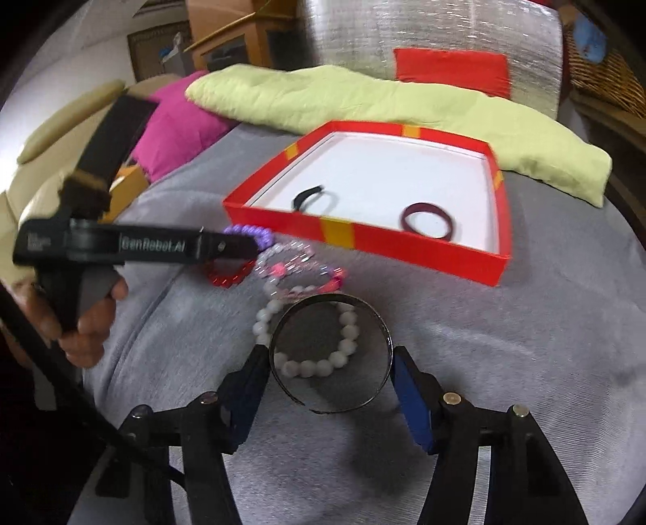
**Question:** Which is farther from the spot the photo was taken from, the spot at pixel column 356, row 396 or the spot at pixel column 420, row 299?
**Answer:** the spot at pixel column 420, row 299

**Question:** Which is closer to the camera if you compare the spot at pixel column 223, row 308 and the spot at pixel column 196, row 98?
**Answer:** the spot at pixel column 223, row 308

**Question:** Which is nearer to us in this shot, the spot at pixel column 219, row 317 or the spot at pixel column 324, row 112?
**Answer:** the spot at pixel column 219, row 317

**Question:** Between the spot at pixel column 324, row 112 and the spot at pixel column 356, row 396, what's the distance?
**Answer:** ~0.416 m

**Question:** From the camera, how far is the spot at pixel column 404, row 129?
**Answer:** ~0.318 m

